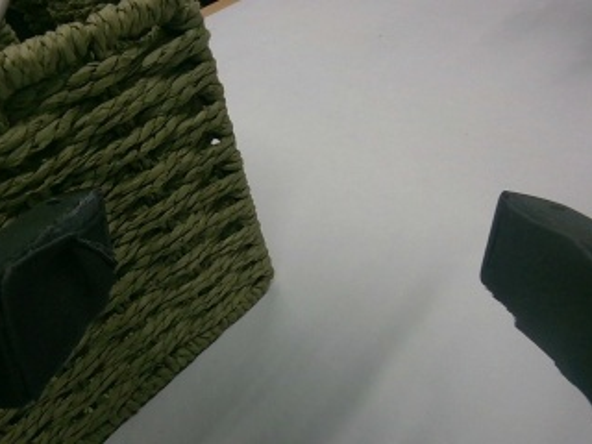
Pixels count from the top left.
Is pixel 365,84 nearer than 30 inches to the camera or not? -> Yep
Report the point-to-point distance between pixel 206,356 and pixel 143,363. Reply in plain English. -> Around 1.1 inches, point to point.
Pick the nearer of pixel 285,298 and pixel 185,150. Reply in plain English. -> That's pixel 185,150.
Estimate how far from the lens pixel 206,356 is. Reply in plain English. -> 6.1 inches.
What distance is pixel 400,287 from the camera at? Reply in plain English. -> The camera is 6.6 inches from pixel 400,287.
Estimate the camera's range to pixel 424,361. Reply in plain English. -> Roughly 5.7 inches.
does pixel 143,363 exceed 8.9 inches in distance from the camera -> Nope
